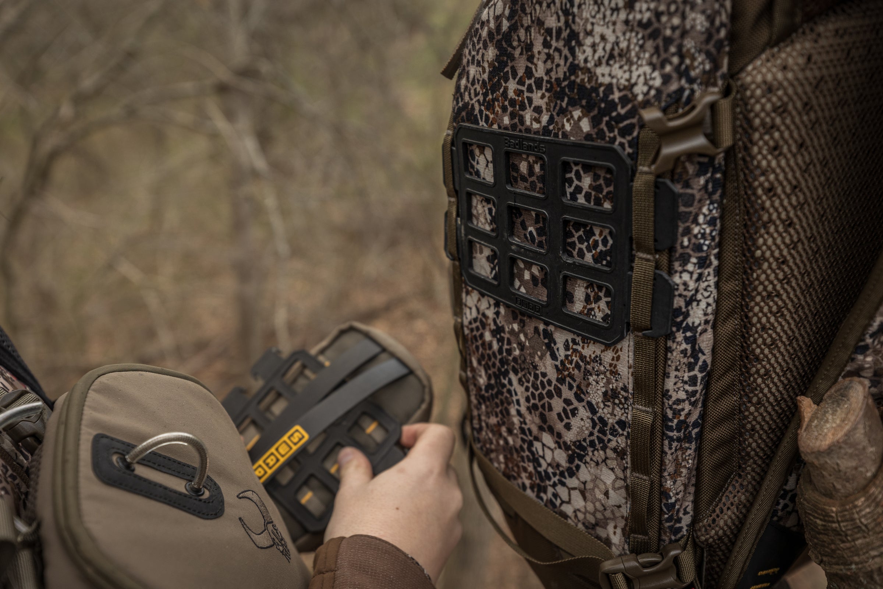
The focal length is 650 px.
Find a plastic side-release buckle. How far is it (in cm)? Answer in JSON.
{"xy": [683, 131], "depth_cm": 41.4}
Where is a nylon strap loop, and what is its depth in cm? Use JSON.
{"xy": [642, 349], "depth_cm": 48.1}
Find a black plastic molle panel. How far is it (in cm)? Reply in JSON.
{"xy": [555, 229], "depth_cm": 50.5}
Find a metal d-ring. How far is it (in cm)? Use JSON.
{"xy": [175, 440], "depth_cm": 45.7}
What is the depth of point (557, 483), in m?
0.601
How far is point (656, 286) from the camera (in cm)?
45.9
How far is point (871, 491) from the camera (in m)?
0.414
